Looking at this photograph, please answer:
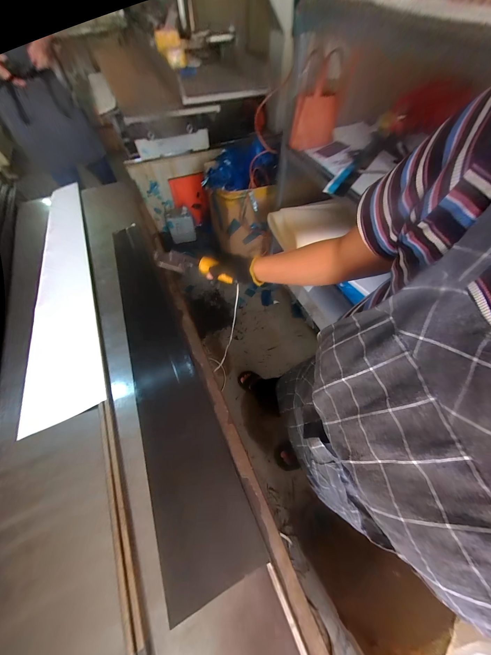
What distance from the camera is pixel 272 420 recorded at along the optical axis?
1153 millimetres

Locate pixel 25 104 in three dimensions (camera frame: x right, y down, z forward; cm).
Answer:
(-109.1, -110.5, 102.9)

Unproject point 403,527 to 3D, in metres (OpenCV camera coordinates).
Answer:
(0.127, 0.160, 0.166)

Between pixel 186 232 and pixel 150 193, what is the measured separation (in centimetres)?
33.6

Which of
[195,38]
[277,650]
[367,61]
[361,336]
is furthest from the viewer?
[195,38]

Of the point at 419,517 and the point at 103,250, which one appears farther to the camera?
the point at 103,250

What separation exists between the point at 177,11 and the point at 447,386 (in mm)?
2065

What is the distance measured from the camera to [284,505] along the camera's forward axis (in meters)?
1.00

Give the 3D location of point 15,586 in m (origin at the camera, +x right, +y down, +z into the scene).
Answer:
(-0.346, 0.390, 0.312)

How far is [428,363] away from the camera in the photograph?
0.16m

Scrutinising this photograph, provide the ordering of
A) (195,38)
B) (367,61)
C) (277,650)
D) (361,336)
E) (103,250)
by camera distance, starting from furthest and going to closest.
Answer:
(195,38) > (367,61) > (103,250) > (277,650) > (361,336)

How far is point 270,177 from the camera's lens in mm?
1255

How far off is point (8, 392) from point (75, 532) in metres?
0.31

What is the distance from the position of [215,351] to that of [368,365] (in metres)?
1.20

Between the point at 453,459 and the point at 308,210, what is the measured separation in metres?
1.16

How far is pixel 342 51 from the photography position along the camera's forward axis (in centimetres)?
63.4

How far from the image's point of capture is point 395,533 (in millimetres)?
175

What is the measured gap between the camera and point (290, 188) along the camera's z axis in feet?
3.91

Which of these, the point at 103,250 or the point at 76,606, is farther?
the point at 103,250

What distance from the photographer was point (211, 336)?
4.584ft

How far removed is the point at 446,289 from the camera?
0.502 feet

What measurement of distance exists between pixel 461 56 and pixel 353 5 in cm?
47.1
